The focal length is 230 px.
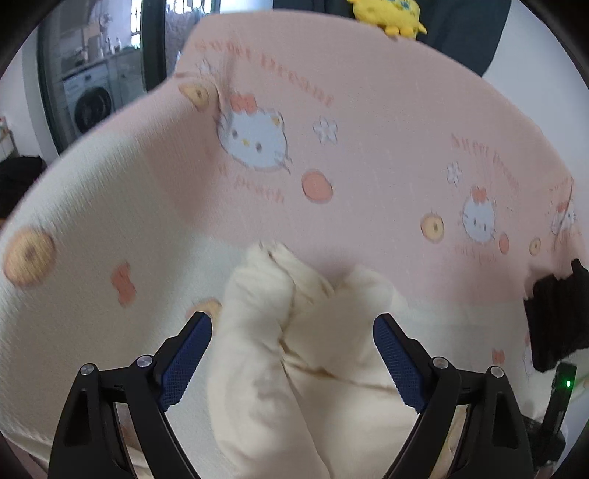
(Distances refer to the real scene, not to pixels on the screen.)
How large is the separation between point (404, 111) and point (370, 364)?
45.9cm

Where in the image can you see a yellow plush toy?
(386,15)

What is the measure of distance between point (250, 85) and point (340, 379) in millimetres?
525

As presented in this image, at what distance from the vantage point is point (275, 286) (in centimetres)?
35.4

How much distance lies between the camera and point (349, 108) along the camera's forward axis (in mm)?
382

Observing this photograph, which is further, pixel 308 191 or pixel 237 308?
pixel 308 191

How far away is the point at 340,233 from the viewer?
1.389ft

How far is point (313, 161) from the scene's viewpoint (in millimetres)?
430

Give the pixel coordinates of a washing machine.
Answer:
[90, 104]

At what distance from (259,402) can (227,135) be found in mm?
442

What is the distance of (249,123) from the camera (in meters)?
0.40

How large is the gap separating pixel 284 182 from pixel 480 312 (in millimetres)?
519

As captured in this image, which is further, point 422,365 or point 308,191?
point 308,191

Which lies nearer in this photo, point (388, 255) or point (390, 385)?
point (390, 385)

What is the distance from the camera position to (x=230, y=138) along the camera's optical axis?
1.307 feet

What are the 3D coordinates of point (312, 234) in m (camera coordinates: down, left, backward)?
(-0.026, -0.035, -0.417)

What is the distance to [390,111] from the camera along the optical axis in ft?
1.20

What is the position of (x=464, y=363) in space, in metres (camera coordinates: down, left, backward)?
(0.230, -0.342, -0.314)

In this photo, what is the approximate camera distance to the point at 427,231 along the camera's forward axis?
420 mm
